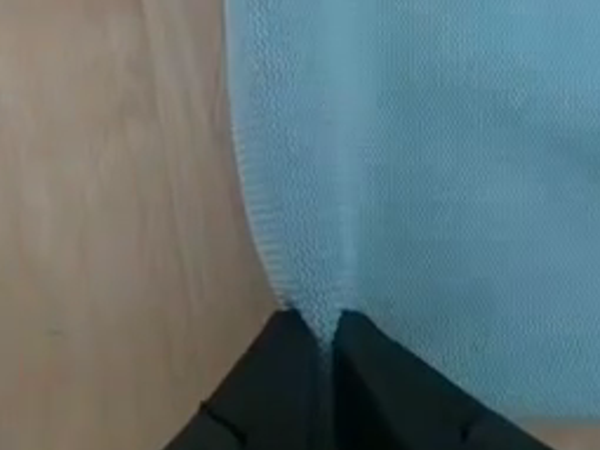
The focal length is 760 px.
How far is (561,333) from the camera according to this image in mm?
113

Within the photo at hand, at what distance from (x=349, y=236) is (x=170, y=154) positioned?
2.9 cm

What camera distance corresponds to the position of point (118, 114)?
112 mm

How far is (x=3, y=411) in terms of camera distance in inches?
4.37

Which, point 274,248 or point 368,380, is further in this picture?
point 274,248

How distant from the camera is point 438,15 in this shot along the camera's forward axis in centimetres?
11.0

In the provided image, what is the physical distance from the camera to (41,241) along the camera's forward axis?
11.1 cm

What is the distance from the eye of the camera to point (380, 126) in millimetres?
110

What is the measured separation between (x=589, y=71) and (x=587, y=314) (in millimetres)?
35

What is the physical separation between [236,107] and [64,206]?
0.097ft

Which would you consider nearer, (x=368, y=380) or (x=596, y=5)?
(x=368, y=380)

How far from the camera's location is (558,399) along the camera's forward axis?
4.47 inches

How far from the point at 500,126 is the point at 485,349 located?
3.2 cm

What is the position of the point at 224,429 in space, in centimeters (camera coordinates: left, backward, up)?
(0.7, -7.0, -1.9)

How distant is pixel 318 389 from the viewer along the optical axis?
0.093 metres

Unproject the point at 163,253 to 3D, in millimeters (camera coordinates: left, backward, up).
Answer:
(21, -113, -4)

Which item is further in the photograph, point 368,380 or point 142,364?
point 142,364

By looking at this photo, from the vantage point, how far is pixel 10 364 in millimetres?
111

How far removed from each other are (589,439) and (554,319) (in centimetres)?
1.9

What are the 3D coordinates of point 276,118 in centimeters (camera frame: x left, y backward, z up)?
(0.4, -10.9, 1.5)
